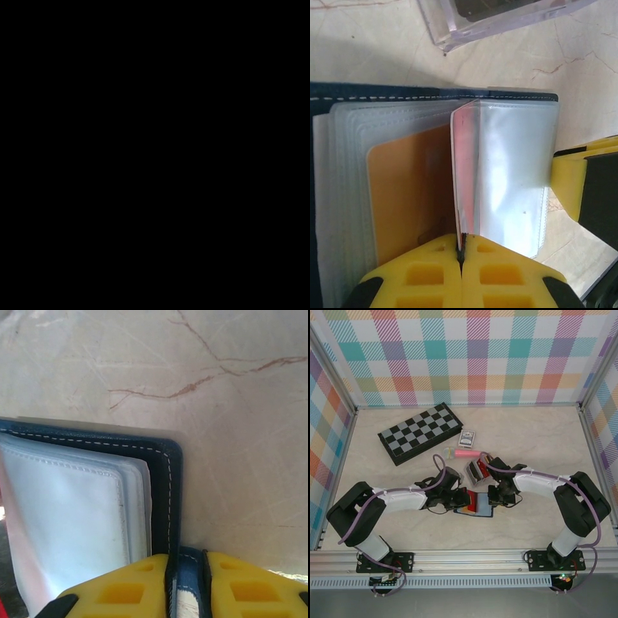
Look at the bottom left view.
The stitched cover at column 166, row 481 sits 34 millimeters from the gripper's fingertips.
